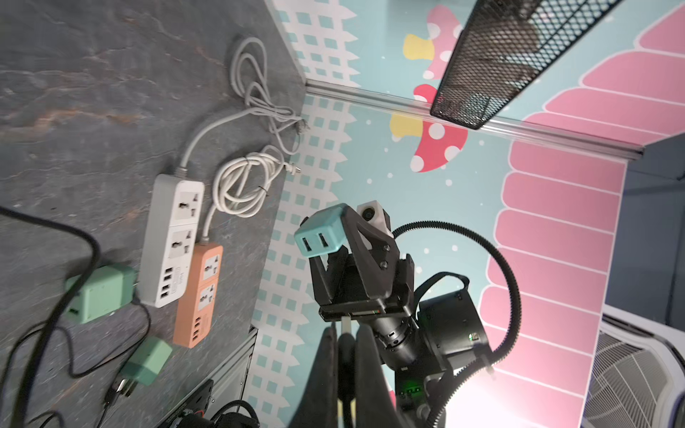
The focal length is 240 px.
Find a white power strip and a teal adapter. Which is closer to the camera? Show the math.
White power strip: at (177, 193), depth ≈ 29.5 cm
Teal adapter: at (105, 293), depth ≈ 23.9 cm
Comparison: 23.9 < 29.5
Answer: teal adapter
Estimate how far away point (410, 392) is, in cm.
26.6
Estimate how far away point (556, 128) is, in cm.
66.4
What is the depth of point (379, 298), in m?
0.216
